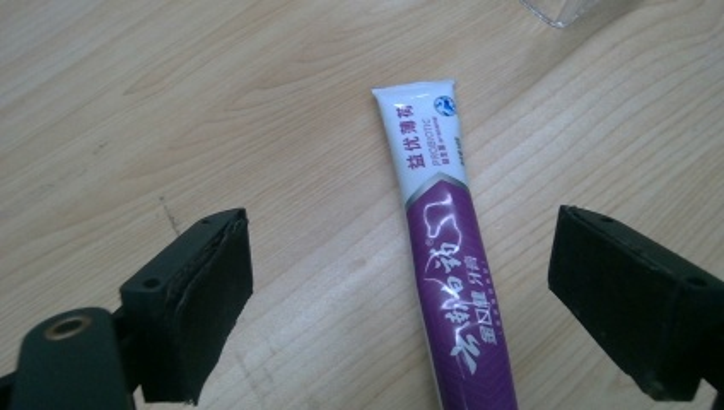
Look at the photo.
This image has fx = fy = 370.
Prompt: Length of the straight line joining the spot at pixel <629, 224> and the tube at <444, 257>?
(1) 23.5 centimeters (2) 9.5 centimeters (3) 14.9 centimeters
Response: 2

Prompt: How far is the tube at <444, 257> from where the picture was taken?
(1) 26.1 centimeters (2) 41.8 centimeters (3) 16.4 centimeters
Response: 3

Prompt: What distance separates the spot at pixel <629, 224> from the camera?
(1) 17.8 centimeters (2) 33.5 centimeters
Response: 1

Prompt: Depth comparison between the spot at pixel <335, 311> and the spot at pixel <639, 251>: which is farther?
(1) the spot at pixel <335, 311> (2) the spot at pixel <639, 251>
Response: 1

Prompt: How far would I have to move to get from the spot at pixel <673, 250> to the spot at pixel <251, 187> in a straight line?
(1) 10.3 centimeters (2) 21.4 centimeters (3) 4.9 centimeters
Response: 2

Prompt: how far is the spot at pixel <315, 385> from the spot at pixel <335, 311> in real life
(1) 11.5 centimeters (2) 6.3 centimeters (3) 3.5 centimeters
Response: 3

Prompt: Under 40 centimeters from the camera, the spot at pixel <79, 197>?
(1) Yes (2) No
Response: 1

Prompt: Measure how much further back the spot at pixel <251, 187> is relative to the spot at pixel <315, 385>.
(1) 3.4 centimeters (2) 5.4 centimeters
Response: 1

